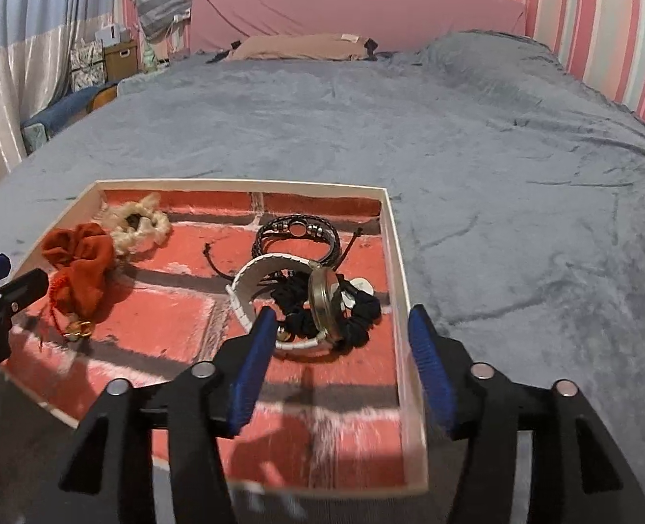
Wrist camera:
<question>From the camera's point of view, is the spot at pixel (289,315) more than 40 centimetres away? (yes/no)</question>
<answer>no</answer>
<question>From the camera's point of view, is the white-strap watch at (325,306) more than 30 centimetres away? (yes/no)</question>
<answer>no</answer>
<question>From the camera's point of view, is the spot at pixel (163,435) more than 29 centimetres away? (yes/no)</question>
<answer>no</answer>
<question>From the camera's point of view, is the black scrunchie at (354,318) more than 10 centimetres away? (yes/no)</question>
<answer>yes</answer>
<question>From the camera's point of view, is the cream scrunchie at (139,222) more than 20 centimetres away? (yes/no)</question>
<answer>yes</answer>
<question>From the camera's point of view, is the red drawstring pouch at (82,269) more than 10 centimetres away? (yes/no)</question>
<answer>yes</answer>
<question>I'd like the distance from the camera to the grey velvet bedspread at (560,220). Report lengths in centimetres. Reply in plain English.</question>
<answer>Looks like 26.9 centimetres.</answer>
